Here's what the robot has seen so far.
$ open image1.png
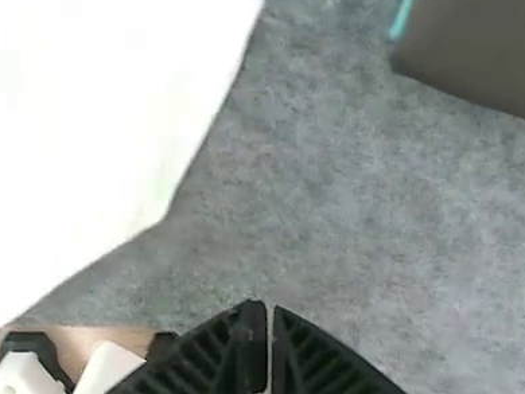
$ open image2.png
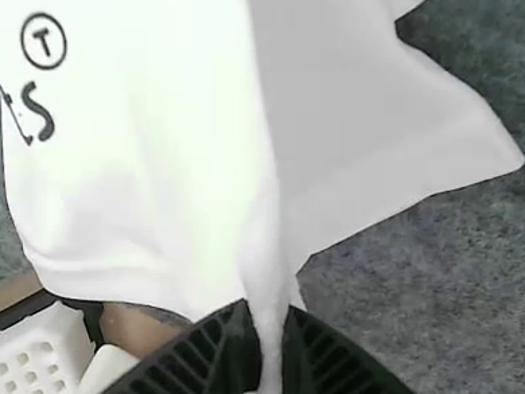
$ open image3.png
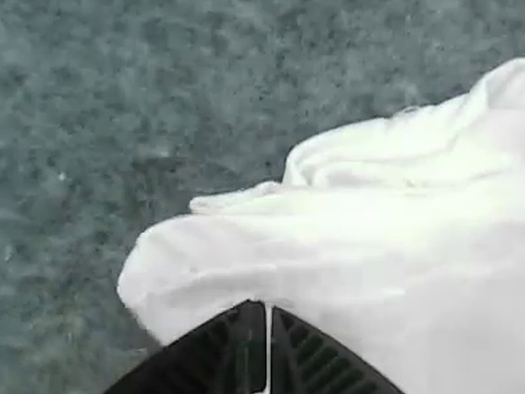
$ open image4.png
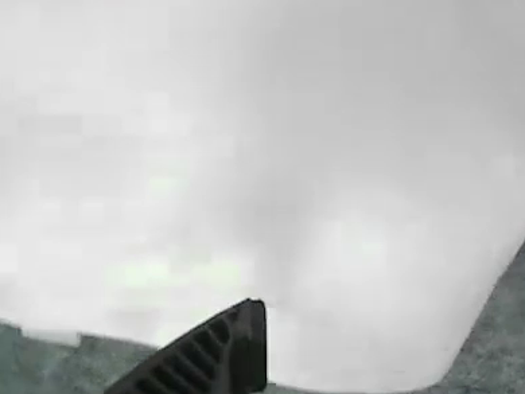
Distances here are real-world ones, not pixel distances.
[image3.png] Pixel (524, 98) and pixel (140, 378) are 10.2 centimeters apart.
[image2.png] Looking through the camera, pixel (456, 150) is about 14.5 centimeters away.
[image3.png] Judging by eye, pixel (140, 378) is 10.3 centimeters from the camera.
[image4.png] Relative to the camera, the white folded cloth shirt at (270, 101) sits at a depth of 13.3 centimeters.
